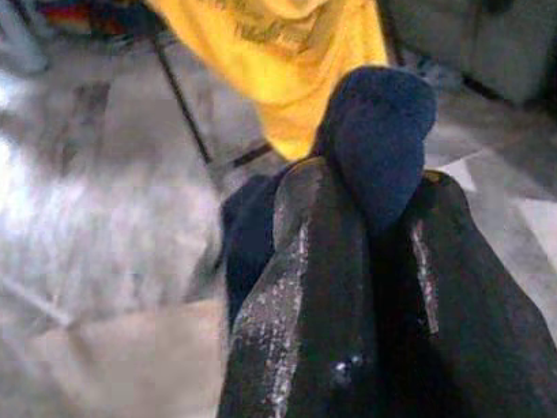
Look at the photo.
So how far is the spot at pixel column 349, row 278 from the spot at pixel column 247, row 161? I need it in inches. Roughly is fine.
roughly 45 inches
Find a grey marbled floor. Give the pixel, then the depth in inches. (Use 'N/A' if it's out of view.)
column 56, row 286, 42 inches
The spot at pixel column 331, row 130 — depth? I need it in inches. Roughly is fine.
roughly 3 inches
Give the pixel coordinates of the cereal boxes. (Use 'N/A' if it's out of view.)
N/A
